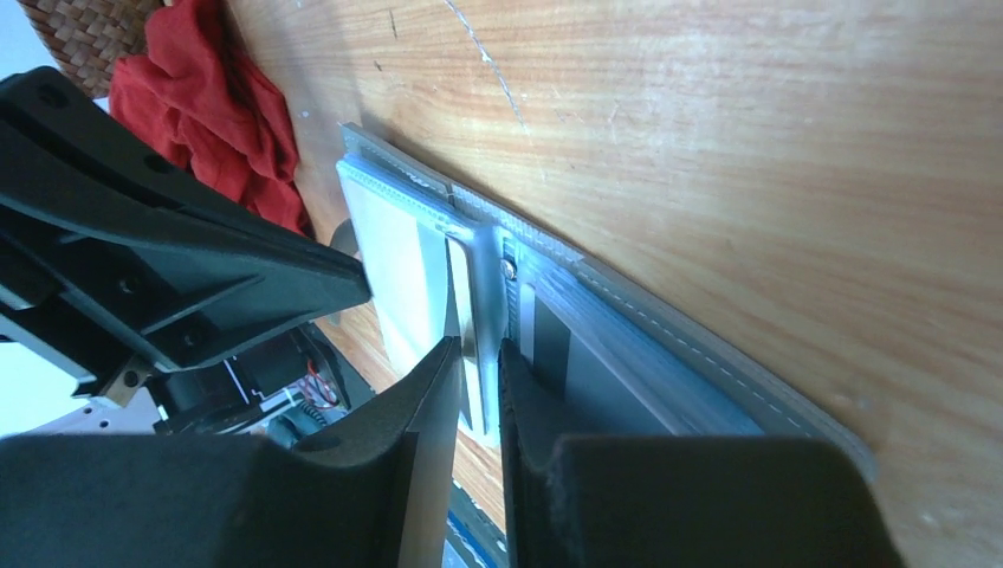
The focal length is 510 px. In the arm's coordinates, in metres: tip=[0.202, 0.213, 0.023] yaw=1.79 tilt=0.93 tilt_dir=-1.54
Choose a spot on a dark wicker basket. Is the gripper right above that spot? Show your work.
Dark wicker basket: at (89, 30)
Where the gripper would land: (476, 348)
Error right in the picture ≈ -0.382 m
Error up in the picture ≈ 0.014 m
Picture right, in the arm's axes = (cos(yaw), sin(yaw)) = (cos(1.79), sin(1.79)) = (-0.217, 0.976)
Picture up, in the arm's axes = (-sin(yaw), cos(yaw)) = (-0.976, -0.217)
Move = error right · picture right + error up · picture up = -0.382 · (-0.217, 0.976) + 0.014 · (-0.976, -0.217) = (0.069, -0.376) m
Target = tip + move = (0.202, 0.213) + (0.069, -0.376) = (0.271, -0.163) m
Length of the move = √(0.069² + (-0.376)²) = 0.382 m
Lined up (within 0.02 m)? 0.382 ≥ 0.02, so no
